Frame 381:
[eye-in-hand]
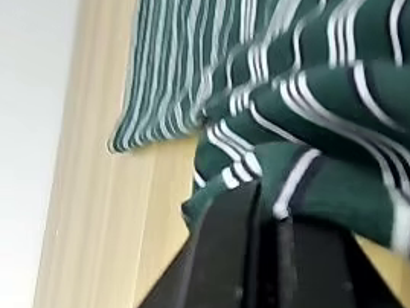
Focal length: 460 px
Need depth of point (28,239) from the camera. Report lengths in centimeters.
Around 67 centimeters.
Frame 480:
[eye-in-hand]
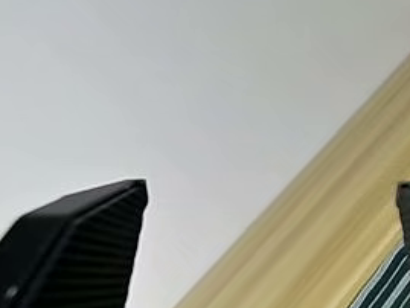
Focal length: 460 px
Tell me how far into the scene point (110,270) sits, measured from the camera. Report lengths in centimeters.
Around 8 centimeters.
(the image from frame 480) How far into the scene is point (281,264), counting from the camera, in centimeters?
Around 55 centimeters.
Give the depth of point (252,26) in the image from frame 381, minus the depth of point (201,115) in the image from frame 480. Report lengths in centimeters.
-49 centimeters.
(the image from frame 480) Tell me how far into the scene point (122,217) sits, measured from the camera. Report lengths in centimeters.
Around 9 centimeters.
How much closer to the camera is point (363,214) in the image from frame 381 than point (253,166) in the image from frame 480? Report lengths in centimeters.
64 centimeters.
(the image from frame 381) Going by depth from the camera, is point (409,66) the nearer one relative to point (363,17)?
Yep.
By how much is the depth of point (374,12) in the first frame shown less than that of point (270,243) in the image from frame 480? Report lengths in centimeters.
51 centimeters.
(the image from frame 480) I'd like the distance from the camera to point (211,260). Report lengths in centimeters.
Around 70 centimeters.
